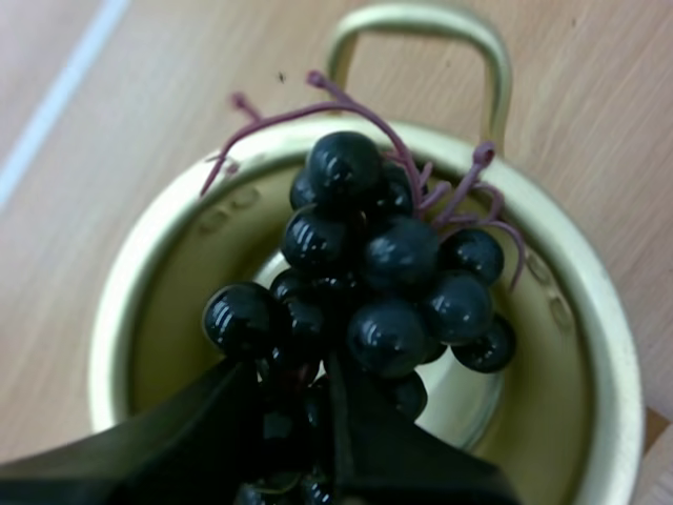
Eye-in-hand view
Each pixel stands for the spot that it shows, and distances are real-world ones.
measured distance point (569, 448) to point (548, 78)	150 millimeters
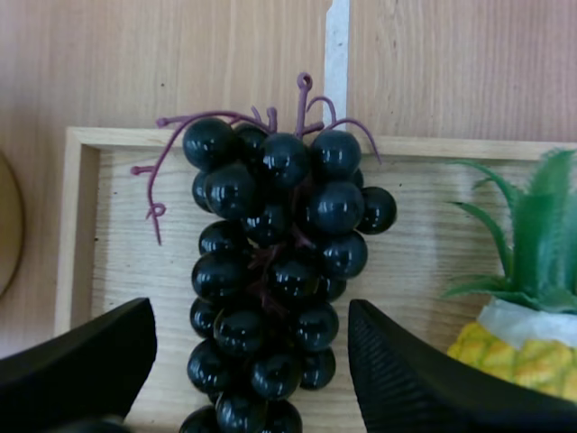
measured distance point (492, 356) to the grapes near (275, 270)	82 millimeters
